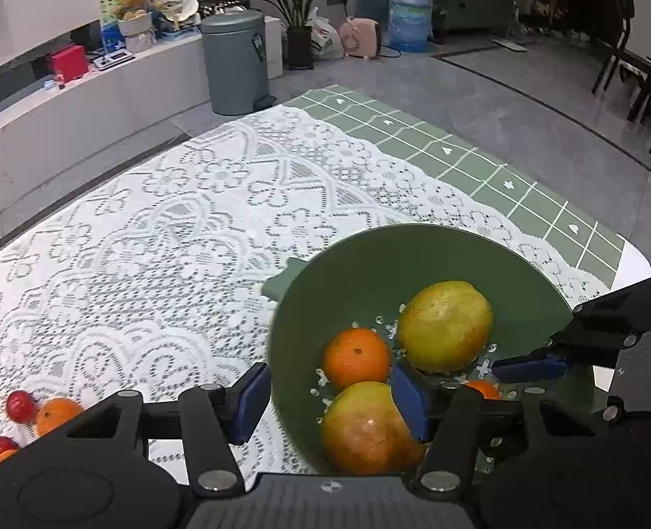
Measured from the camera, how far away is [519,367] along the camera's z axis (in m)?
0.197

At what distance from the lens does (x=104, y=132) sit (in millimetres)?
1251

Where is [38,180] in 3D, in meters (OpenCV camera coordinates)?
(-1.103, -0.338, 1.131)

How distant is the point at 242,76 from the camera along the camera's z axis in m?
1.314

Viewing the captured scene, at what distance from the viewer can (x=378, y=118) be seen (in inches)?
21.34

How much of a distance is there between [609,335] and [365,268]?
0.541ft

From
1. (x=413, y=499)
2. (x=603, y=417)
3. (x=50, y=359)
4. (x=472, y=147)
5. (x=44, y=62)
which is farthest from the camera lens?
(x=44, y=62)

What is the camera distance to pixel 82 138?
119.0 centimetres

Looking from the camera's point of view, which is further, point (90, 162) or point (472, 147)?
point (90, 162)

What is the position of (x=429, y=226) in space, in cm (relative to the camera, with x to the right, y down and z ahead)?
(7.3, -2.7, 26.1)

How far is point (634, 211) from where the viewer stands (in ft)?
3.672

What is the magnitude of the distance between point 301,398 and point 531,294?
0.173 metres

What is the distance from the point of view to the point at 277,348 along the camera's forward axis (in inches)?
8.01

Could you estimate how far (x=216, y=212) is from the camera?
1.295 ft

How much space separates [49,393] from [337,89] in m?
0.611

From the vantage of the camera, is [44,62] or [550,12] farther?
[550,12]

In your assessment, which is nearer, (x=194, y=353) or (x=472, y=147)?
(x=194, y=353)

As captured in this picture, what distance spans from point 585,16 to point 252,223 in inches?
209.49

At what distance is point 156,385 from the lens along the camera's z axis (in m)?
0.262

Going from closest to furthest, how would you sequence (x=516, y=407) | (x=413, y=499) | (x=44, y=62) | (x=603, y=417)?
(x=413, y=499) → (x=516, y=407) → (x=603, y=417) → (x=44, y=62)

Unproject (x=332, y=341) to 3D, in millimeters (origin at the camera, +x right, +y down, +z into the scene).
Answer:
(5, 52, 255)

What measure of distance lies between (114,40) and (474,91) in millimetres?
1707

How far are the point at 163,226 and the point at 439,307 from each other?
0.287m
